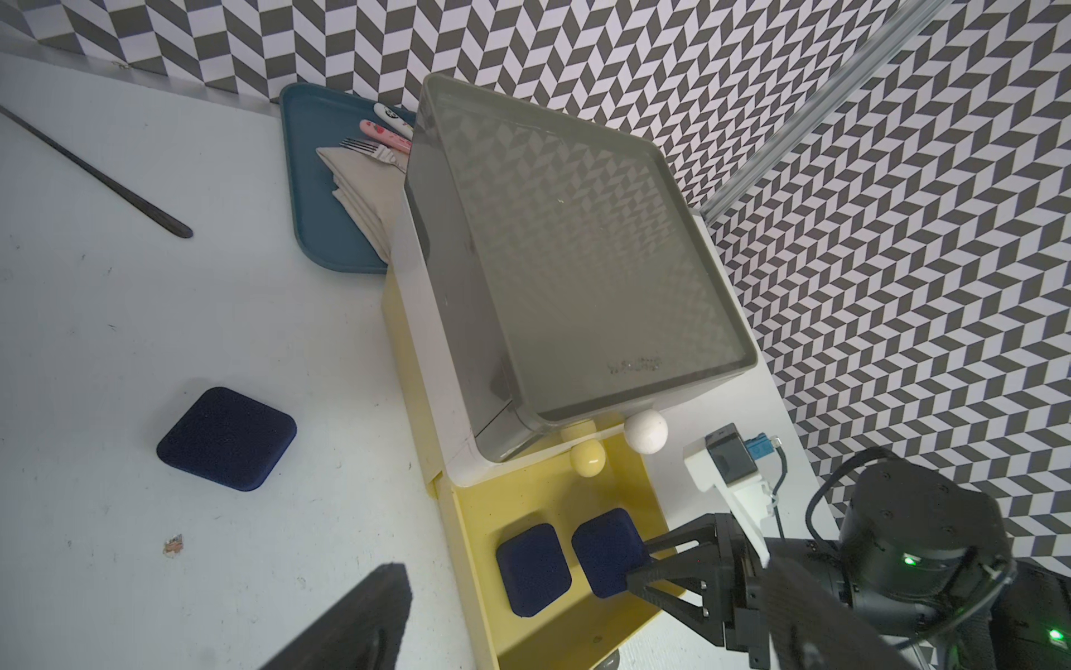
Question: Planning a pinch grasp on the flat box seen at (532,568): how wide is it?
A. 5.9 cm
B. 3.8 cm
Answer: A

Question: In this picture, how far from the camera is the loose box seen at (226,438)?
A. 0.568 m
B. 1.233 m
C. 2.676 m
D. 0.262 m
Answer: D

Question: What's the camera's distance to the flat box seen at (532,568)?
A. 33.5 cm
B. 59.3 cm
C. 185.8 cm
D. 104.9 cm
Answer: A

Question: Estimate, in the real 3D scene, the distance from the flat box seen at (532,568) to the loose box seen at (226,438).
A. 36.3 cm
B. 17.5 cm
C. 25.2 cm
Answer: C

